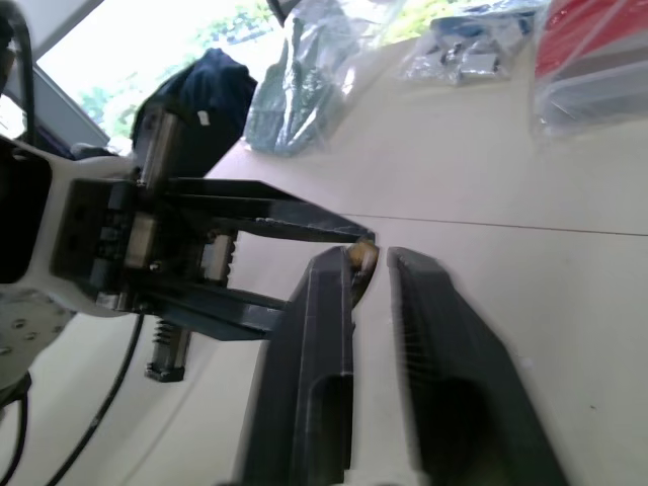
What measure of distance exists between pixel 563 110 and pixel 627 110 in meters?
0.039

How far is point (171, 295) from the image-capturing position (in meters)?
0.136

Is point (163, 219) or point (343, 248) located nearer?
point (343, 248)

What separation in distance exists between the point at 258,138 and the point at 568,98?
376 mm

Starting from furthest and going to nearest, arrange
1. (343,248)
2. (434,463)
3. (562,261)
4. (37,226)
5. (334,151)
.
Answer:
1. (334,151)
2. (562,261)
3. (37,226)
4. (343,248)
5. (434,463)

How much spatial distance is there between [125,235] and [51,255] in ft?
0.081

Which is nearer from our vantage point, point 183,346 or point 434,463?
point 434,463

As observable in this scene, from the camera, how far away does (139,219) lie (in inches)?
5.47

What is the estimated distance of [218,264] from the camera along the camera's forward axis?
152 millimetres

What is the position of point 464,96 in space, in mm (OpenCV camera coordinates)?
(156, -159, 424)

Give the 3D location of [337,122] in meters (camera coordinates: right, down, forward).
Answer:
(0.025, -0.158, 0.513)

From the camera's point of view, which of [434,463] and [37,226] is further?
[37,226]

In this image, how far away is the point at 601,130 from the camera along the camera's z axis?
28.7 cm

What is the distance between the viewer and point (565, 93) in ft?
0.952

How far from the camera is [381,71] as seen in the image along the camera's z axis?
1.685ft

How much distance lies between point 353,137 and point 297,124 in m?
0.095

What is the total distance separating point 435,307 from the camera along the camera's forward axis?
6.9 cm

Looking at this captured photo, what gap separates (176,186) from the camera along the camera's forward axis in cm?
14.5

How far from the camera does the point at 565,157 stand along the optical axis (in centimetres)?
28.6

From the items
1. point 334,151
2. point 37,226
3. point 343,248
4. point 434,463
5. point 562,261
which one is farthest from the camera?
point 334,151

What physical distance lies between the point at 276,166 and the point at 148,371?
404mm

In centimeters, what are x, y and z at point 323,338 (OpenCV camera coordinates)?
(0.1, 1.5, 6.4)

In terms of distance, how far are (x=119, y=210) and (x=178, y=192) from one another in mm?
20
